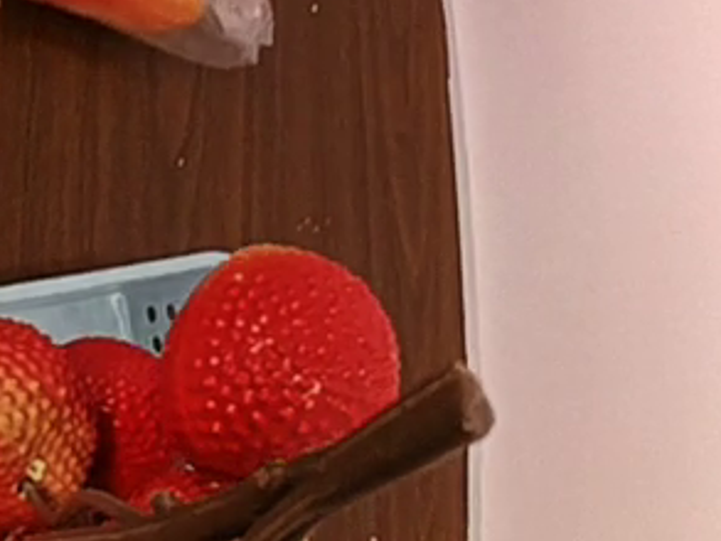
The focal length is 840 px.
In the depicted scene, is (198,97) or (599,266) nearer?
(198,97)

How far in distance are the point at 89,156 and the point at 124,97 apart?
3.9cm

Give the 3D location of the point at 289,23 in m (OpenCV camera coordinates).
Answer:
(-0.042, -0.152, 0.499)

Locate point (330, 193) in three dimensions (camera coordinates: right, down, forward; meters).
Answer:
(-0.018, -0.047, 0.509)

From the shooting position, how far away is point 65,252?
0.378 m

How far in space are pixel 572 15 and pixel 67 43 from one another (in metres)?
0.359

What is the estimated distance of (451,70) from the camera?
61.7 cm

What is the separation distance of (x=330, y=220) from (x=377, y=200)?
0.047 meters

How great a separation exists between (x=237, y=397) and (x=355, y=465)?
36 millimetres

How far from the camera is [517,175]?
23.71 inches

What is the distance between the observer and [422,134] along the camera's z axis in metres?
0.581

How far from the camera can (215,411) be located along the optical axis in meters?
0.112

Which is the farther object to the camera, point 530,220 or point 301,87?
point 530,220

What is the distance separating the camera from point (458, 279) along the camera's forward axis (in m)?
0.595

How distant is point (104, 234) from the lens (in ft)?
1.294

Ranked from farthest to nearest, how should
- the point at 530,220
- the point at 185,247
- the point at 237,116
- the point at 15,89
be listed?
the point at 530,220, the point at 237,116, the point at 185,247, the point at 15,89

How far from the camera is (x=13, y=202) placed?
1.184ft

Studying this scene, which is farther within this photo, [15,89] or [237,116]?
[237,116]

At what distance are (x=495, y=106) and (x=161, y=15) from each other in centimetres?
31.3

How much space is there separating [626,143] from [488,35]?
14.6 centimetres

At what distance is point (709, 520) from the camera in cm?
49.1

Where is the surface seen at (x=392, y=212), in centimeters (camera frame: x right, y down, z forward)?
(2.1, -3.8, 54.9)

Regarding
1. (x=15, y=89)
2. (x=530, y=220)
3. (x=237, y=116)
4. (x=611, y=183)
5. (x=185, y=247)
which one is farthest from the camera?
(x=530, y=220)
